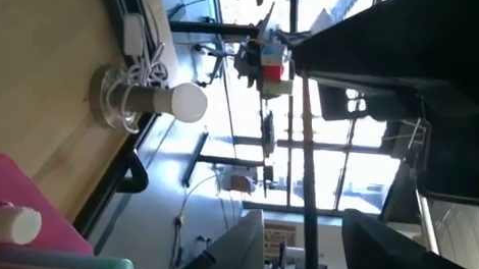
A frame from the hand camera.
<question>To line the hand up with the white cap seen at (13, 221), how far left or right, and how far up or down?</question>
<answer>200 millimeters left, 65 millimeters down</answer>
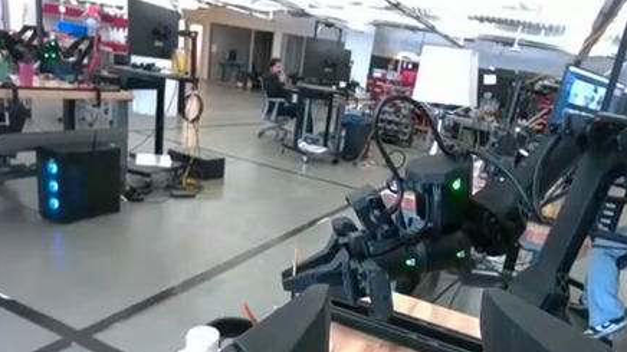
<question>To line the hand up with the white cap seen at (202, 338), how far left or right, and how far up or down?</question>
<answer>159 millimeters left, 174 millimeters down</answer>
